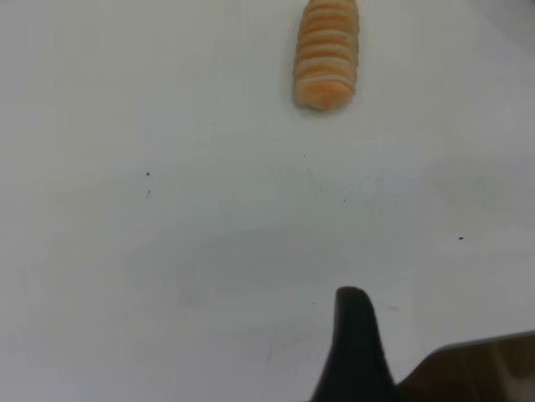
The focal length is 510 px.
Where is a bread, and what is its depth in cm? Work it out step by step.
Location: (328, 54)
Opposite edges: (296, 54), (358, 56)
Size in pixels = √((358 − 296)² + (56 − 54)²) = 62 px
Actual size ≈ 6.3 cm
Distance = focal length × actual size / size in pixels = 510 × 6.3 / 62 = 51.8 cm
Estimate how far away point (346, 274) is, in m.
0.45
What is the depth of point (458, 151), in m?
0.50
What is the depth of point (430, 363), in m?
0.41
